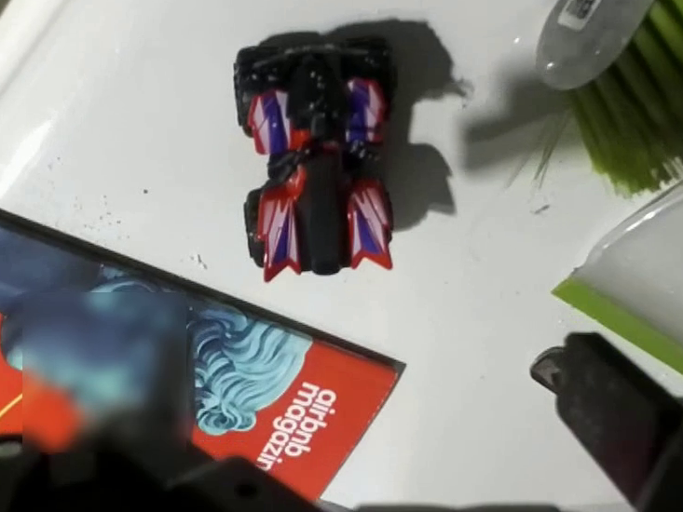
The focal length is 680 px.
**Find the distance between the toy car seen at (316,157) and the camera.**
9.1 inches.

**Can you tell how far the spot at (608,98) is from the camera?**
10.5 inches.

**Need the closer of the spot at (102,82) and the spot at (540,223) to the camera.**
The spot at (102,82).

**Depth reading at the spot at (199,17)?**
9.5 inches.

**depth check: the spot at (609,71) beyond the spot at (553,267)? Write 1 for yes and 0 for no.**
0

